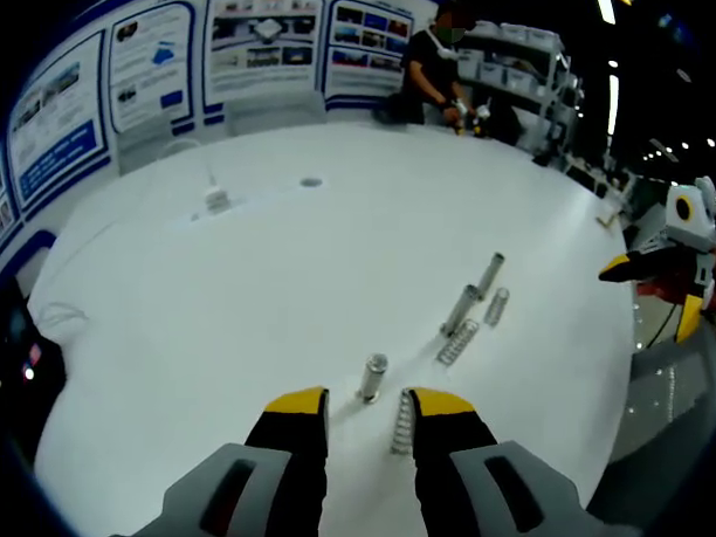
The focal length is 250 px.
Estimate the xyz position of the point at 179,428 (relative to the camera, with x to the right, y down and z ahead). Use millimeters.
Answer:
(-137, 120, 122)

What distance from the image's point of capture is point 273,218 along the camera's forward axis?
13.02 inches

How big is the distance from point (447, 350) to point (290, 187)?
14.09 inches

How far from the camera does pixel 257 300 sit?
225 millimetres

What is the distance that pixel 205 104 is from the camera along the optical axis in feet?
4.232

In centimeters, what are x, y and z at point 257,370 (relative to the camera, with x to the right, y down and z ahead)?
(-7.9, 7.9, 17.3)

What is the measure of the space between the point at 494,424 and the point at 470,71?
2898 mm

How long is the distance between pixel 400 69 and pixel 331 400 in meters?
2.856

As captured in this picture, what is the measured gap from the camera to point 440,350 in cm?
19.7

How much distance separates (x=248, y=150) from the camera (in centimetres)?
59.6

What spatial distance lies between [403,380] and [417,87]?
1.410 meters

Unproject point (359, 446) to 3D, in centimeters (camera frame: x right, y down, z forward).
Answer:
(0.0, 12.0, 13.7)

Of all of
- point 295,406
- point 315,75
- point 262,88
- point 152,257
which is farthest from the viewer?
point 315,75

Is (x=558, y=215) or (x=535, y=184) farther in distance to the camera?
(x=535, y=184)

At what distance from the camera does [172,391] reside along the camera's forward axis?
143 millimetres

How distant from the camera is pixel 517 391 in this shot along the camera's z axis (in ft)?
0.548

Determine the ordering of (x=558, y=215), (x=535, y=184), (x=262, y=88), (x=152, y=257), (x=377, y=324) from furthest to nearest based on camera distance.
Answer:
(x=262, y=88)
(x=535, y=184)
(x=558, y=215)
(x=152, y=257)
(x=377, y=324)

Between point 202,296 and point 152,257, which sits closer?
point 202,296

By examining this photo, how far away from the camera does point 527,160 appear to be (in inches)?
39.83

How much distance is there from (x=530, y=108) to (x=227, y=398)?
2891 millimetres

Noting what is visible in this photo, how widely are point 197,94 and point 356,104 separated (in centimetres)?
146.5

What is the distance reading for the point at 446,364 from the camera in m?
0.189
